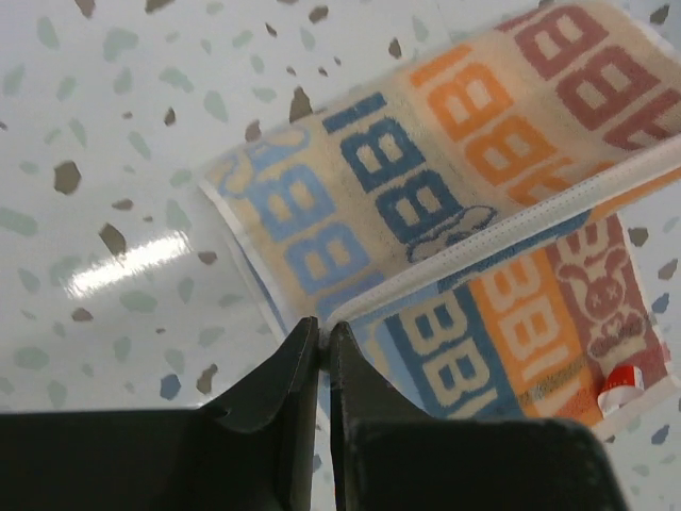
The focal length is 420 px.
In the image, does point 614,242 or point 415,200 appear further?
point 614,242

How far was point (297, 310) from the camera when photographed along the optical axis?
0.23m

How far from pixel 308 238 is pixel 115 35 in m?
0.16

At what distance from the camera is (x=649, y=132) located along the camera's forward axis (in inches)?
8.78

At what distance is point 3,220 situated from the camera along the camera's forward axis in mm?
229

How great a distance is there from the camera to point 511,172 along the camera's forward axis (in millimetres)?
241

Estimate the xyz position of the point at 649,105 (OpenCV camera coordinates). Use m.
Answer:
(0.166, -0.084, 0.226)

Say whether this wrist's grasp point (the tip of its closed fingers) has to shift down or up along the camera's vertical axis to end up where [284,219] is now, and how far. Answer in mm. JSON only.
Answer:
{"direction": "up", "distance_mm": 48}

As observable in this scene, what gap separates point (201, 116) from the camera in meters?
0.24

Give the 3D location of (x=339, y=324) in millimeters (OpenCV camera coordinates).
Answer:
(-2, 21, 135)

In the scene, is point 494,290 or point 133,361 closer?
point 133,361

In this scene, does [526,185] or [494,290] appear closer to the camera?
[526,185]

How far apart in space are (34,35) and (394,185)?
0.22m

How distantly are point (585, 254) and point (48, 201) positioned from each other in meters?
0.35

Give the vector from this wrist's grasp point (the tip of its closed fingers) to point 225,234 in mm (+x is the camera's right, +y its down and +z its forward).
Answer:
(-66, -39, 103)

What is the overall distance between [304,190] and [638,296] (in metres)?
0.26

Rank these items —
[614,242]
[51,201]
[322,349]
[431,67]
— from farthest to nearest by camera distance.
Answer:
[614,242] > [431,67] > [51,201] > [322,349]

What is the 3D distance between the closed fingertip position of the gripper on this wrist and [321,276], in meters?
0.09

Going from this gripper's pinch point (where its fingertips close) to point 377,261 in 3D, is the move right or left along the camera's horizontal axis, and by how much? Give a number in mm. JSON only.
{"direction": "right", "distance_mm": 25}

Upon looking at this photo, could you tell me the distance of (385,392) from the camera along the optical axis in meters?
0.08

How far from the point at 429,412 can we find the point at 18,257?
265mm

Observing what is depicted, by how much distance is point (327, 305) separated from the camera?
23.5cm

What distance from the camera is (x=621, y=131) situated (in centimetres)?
23.0

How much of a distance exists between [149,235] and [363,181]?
0.430 feet

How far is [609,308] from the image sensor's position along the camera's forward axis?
0.30m

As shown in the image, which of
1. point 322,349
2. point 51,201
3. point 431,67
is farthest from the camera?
point 431,67

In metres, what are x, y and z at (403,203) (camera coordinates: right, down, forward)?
(0.034, -0.033, 0.247)
